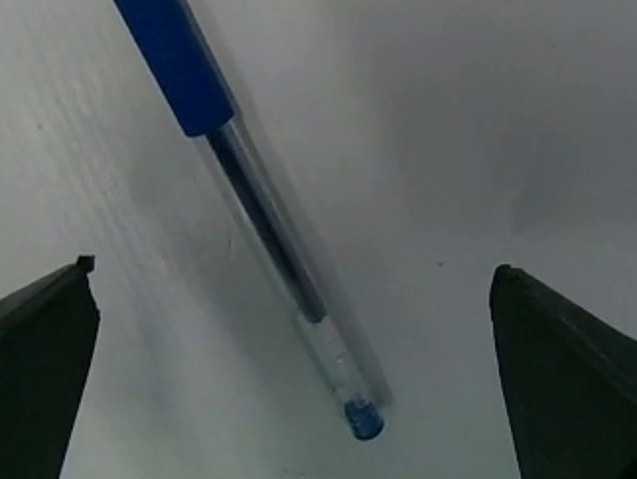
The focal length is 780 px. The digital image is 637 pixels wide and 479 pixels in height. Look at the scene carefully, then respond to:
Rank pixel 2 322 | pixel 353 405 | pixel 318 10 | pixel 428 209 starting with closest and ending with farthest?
pixel 2 322 → pixel 318 10 → pixel 428 209 → pixel 353 405

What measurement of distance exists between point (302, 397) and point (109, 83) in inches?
3.45

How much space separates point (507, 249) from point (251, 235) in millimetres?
54

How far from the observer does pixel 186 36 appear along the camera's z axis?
0.455 ft

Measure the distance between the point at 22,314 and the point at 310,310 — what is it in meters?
0.07

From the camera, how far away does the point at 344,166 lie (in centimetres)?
15.5

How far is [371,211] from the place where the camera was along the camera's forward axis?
0.16 metres

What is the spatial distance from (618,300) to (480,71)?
2.45 inches

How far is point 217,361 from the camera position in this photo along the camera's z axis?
0.609 ft

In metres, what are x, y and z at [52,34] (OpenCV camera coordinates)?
(-0.051, -0.039, 0.145)

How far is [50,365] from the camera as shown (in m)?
0.12

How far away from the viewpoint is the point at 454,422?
0.627 ft

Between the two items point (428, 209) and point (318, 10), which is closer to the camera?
point (318, 10)

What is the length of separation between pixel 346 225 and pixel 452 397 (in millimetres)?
54

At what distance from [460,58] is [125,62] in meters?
0.06

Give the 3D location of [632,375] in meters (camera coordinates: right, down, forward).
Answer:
(0.037, 0.016, 0.092)

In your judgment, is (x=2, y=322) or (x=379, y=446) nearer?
(x=2, y=322)

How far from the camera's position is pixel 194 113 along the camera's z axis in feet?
0.48

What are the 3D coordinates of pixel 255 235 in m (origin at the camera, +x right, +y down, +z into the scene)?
(-0.013, -0.001, 0.166)

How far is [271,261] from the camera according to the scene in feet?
0.55

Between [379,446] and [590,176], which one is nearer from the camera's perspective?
[590,176]

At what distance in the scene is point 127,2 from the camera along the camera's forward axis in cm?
13.4

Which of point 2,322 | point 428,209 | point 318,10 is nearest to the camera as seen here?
point 2,322
